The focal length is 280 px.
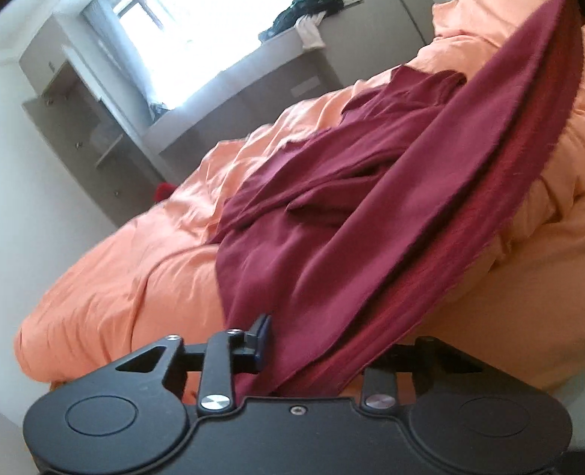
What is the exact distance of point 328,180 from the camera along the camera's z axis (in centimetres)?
24.0

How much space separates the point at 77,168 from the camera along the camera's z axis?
1.580m

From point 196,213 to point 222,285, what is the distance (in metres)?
0.405

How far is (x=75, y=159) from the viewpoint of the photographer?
1.581 meters

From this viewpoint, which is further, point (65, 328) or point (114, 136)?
point (114, 136)

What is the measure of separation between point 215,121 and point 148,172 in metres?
0.785

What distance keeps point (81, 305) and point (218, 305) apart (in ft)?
1.079

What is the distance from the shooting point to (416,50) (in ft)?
4.927

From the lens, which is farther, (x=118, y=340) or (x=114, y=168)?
(x=114, y=168)

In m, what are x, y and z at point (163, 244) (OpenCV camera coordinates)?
(-0.241, 0.010, 0.489)

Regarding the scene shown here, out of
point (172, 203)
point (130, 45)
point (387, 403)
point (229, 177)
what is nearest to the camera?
point (387, 403)

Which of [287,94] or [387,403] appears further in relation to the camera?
[287,94]

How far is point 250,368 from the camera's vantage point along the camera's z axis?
102 mm

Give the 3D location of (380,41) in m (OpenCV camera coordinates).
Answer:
(0.573, -1.323, 1.482)

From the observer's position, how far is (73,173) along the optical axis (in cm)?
153.5

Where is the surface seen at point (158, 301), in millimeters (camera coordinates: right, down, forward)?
(-149, 69, 283)

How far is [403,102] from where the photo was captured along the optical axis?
282 millimetres

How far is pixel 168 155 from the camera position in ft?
6.110

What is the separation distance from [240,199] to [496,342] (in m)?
0.367

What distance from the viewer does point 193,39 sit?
6.185 ft

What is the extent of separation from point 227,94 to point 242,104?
463 mm

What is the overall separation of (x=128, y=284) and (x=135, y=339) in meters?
0.172

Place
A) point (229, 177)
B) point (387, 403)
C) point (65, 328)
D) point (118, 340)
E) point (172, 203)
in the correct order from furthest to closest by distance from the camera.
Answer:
1. point (172, 203)
2. point (229, 177)
3. point (65, 328)
4. point (118, 340)
5. point (387, 403)
